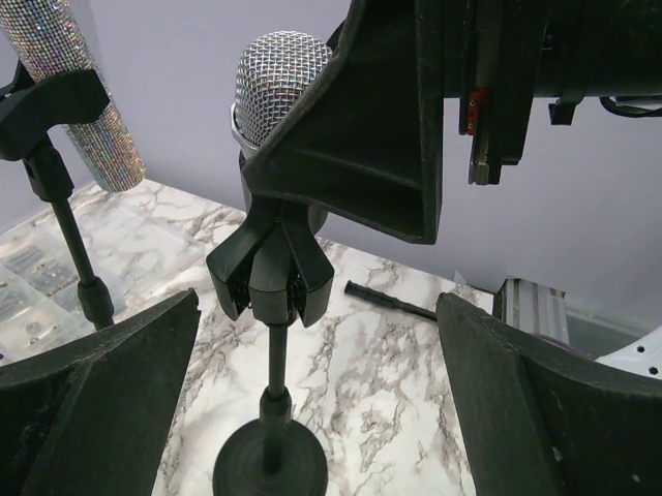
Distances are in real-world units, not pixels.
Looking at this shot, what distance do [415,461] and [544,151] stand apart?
16.38 inches

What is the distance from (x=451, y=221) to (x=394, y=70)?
560 millimetres

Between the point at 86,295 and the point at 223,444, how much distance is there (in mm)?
193

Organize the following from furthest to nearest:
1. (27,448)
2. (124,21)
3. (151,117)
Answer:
(151,117) → (124,21) → (27,448)

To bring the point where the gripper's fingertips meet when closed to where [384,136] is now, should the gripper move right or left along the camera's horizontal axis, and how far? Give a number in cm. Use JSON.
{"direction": "right", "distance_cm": 2.2}

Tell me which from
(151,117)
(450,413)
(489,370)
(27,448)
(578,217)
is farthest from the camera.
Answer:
(151,117)

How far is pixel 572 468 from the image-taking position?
6.8 cm

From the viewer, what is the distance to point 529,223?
1.962 feet

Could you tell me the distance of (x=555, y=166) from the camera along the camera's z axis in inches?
21.15

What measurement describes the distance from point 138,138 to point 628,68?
80.6 cm

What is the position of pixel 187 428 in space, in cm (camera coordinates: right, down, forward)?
(-15.2, 18.2, 41.8)

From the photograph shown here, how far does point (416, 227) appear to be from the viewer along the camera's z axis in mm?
133

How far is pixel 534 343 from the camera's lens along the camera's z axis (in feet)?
0.313

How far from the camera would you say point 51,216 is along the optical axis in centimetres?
64.0

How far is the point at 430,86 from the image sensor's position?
0.093m

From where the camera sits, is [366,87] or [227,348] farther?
[227,348]

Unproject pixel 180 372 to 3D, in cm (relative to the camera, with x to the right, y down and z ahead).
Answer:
(-5.1, 4.0, 13.5)

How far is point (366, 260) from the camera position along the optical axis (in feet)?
2.158

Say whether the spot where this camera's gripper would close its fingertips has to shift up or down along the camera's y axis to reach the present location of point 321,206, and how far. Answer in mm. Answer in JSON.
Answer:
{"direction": "up", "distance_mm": 36}

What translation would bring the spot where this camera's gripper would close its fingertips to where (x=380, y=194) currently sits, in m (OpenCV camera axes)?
(0.023, -0.039, -0.006)

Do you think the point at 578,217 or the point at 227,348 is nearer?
the point at 227,348

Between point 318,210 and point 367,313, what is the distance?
1.333 feet

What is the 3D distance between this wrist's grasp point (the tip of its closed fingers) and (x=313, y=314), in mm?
31

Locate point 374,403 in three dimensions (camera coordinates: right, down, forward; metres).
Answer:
(0.048, 0.174, 0.467)

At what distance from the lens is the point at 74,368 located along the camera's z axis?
8.2 centimetres

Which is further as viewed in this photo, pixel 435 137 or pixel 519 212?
pixel 519 212
